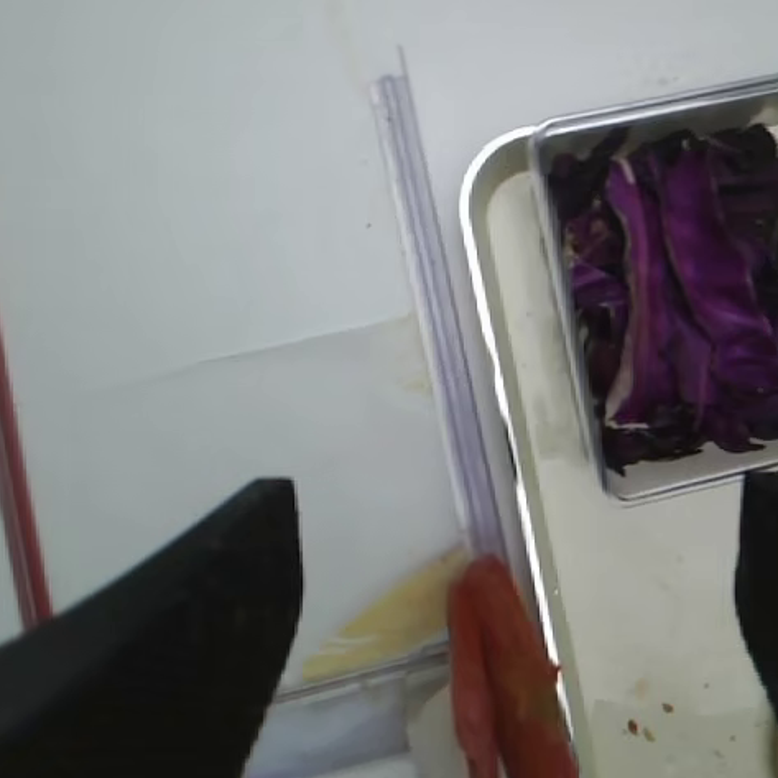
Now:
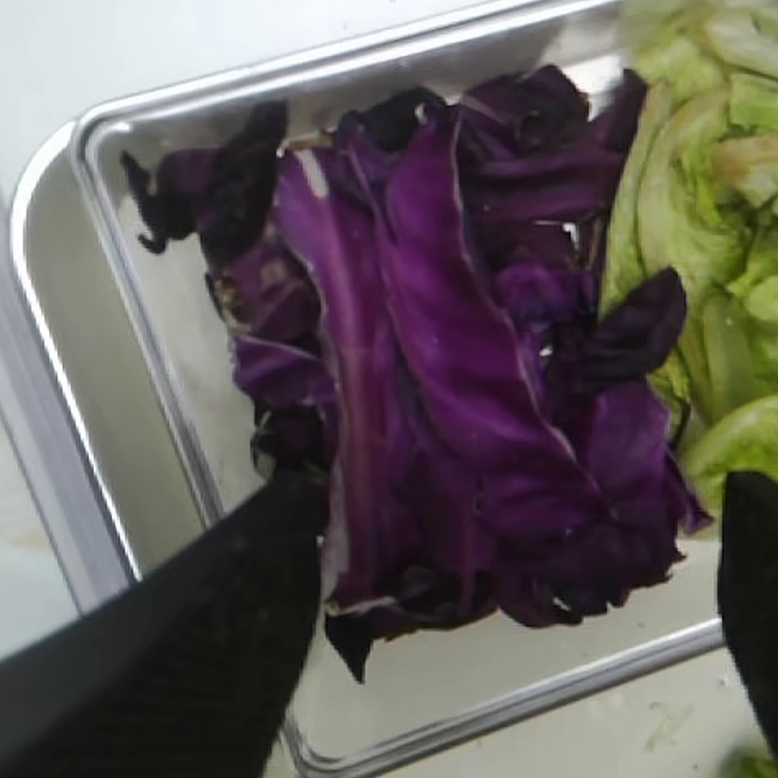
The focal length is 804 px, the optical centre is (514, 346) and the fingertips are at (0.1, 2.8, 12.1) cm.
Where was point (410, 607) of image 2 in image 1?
[656, 434]
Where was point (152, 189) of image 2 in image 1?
[549, 171]
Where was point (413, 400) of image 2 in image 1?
[674, 302]
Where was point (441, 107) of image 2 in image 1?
[696, 142]
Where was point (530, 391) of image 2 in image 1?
[751, 293]
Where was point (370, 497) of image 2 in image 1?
[648, 353]
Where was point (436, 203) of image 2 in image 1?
[700, 189]
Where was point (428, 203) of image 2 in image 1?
[694, 189]
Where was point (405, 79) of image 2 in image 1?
[679, 124]
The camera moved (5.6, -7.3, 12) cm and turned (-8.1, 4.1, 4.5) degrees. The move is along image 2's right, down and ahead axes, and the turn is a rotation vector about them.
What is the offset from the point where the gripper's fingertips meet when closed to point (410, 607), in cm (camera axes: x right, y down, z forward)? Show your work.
Same point in image 1: (656, 434)
Lens distortion: small
Without the rotation = (656, 434) rotated by (8.1, -4.1, -4.5) degrees = (599, 311)
Parallax in y = 311 - 607 = -296 px
Pixels from centre = 311 - 346 = -35 px
Depth = (focal length · move down - pixels from centre · move ahead) / parallax = (804 · (-7.3) - (-35) · 12) / (-296) = (-5869.2 - (-420)) / (-296) = -5449.2 / (-296) = 18.4 cm
Right of the camera = (x - centre x) · depth / focal length = (410 - 514) · 18.4 / 804 = -2.4 cm
Down from the camera = (y - centre y) · depth / focal length = (607 - 346) · 18.4 / 804 = 6.0 cm
From the fingertips = (right, down, depth) - fingertips = (-2.4, 6.0, 18.4) - (0.1, 2.8, 12.1) = (-2.5, 3.2, 6.3) cm
Is that point where the fingertips would close? no
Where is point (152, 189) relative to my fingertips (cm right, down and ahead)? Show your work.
Same point in image 1: (549, 171)
Lens distortion: small
Without the rotation = (549, 171) rotated by (8.1, -4.1, -4.5) degrees = (473, 47)
Parallax in x = 473 - 152 = 321 px
Pixels from centre = 473 - 514 = -41 px
Depth = (focal length · move right - pixels from centre · move ahead) / parallax = (804 · 5.6 - (-41) · 12) / 321 = (4502.4 - (-492)) / 321 = 4994.4 / 321 = 15.6 cm
Right of the camera = (x - centre x) · depth / focal length = (152 - 514) · 15.6 / 804 = -7.0 cm
Down from the camera = (y - centre y) · depth / focal length = (189 - 346) · 15.6 / 804 = -3.0 cm
From the fingertips = (right, down, depth) - fingertips = (-7.0, -3.0, 15.6) - (0.1, 2.8, 12.1) = (-7.1, -5.8, 3.5) cm
Is that point where the fingertips would close? no
